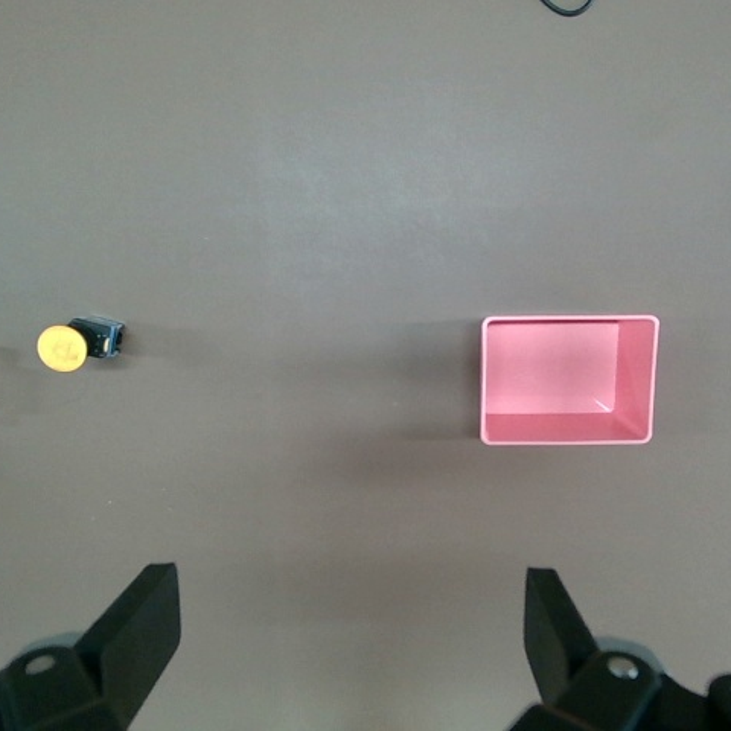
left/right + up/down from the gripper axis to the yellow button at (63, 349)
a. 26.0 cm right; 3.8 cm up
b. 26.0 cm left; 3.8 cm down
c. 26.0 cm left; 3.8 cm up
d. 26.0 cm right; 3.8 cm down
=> c. 26.0 cm left; 3.8 cm up
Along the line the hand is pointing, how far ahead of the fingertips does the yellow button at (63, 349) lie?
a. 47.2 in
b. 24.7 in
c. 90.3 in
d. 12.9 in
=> d. 12.9 in
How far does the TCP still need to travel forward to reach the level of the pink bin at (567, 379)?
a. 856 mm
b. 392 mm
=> b. 392 mm
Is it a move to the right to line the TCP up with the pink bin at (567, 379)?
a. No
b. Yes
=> b. Yes
